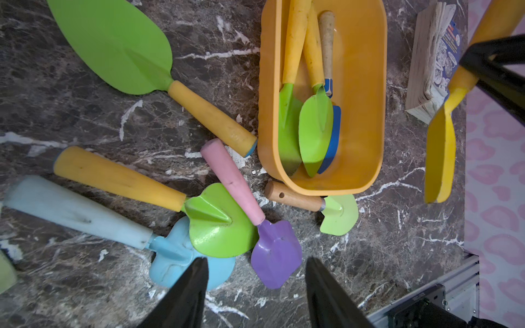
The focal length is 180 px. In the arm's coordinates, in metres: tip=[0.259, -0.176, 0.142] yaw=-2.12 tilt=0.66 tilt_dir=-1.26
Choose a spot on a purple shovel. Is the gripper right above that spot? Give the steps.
Purple shovel: at (275, 252)
Spot straight below the gripper: (210, 216)
Offset right in the picture: about 0.078 m
Offset up in the picture: about -0.049 m
Picture right, in the arm's axes = (cos(yaw), sin(yaw)) = (cos(-2.12), sin(-2.12)) = (-0.522, -0.853)
Picture up, in the arm's axes = (-sin(yaw), cos(yaw)) = (0.853, -0.522)
Move = offset right * picture right + offset up * picture up = 0.078 * (-0.522, -0.853) + (-0.049) * (0.853, -0.522) = (-0.083, -0.041) m
Goal = tip + move = (0.259, -0.176) + (-0.083, -0.041) = (0.176, -0.217) m
Distance to move = sqrt((-0.083)^2 + (-0.041)^2) = 0.093 m
Lined up (within 0.02 m)? 0.093 >= 0.02, so no
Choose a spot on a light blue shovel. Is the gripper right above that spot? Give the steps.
Light blue shovel: at (170, 255)
Spot straight below the gripper: (210, 216)
Offset right in the picture: about -0.037 m
Offset up in the picture: about -0.035 m
Picture right, in the arm's axes = (cos(yaw), sin(yaw)) = (cos(-2.12), sin(-2.12)) = (-0.522, -0.853)
Picture up, in the arm's axes = (-sin(yaw), cos(yaw)) = (0.853, -0.522)
Move = offset right * picture right + offset up * picture up = -0.037 * (-0.522, -0.853) + (-0.035) * (0.853, -0.522) = (-0.011, 0.050) m
Goal = tip + move = (0.259, -0.176) + (-0.011, 0.050) = (0.248, -0.126) m
Distance to move = sqrt((-0.011)^2 + 0.050^2) = 0.051 m
Lined up (within 0.02 m)? 0.051 >= 0.02, so no
